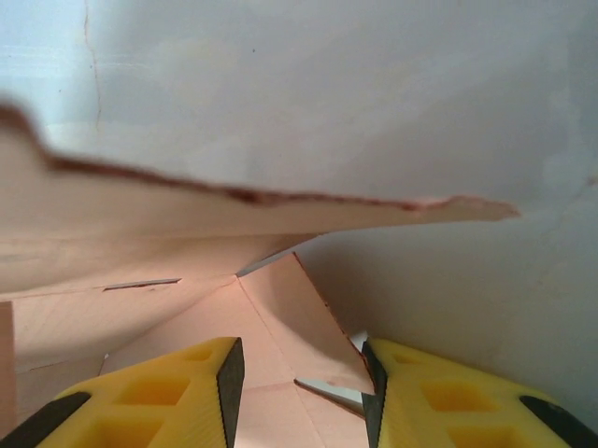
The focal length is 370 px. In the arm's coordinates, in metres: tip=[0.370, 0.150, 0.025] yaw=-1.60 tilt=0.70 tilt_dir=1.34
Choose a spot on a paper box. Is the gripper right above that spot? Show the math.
Paper box: at (272, 327)
Where the gripper would land: (308, 350)
Gap right in the picture ≈ -0.014 m
Gap up in the picture ≈ 0.000 m
Picture right, in the arm's axes = (cos(yaw), sin(yaw)) = (cos(-1.60), sin(-1.60)) = (-0.029, -1.000)
Picture up, in the arm's axes = (-sin(yaw), cos(yaw)) = (1.000, -0.029)
Move = gap right × picture right + gap up × picture up = -0.014 × (-0.029, -1.000) + 0.000 × (1.000, -0.029) = (0.000, 0.014) m
Target = tip + move = (0.370, 0.150) + (0.000, 0.014) = (0.370, 0.164) m
Length of the move = √(0.000² + 0.014²) = 0.014 m
Lined up (within 0.02 m)? 0.014 < 0.02, so yes
